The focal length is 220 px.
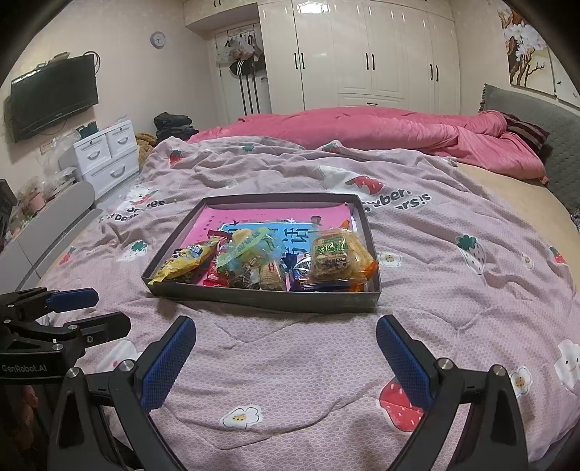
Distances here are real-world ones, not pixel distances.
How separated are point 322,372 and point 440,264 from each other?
226mm

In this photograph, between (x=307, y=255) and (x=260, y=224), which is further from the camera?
(x=260, y=224)

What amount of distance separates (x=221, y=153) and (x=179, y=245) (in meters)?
0.426

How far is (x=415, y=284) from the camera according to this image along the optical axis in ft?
0.786

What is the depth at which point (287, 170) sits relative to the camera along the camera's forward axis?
510 mm

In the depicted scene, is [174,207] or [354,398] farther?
[174,207]

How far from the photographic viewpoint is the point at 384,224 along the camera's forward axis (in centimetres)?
33.0

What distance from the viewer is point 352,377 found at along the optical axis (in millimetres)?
173

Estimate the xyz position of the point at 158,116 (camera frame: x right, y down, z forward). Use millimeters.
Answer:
(-1300, -1387, 1662)

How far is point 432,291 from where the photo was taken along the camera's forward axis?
0.716 feet

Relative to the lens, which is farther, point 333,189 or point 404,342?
point 333,189

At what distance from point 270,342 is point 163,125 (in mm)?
2339

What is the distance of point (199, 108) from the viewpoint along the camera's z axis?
7.784ft

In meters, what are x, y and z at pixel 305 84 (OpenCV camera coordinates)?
(0.203, -1.936, 1.999)

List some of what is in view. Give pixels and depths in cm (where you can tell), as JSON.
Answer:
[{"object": "wall television", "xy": [54, 94]}, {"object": "bunched pink duvet", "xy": [381, 130], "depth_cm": 66.1}, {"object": "orange-edged cracker pack", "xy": [360, 261], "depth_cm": 23.7}, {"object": "yellow packet", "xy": [185, 263], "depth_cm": 26.1}, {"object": "green-and-clear bag", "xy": [250, 250]}, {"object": "shallow grey box", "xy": [261, 295], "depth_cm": 23.2}]

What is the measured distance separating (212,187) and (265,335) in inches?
16.69

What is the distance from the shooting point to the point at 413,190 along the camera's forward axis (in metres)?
0.392

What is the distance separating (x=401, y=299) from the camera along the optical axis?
0.734ft
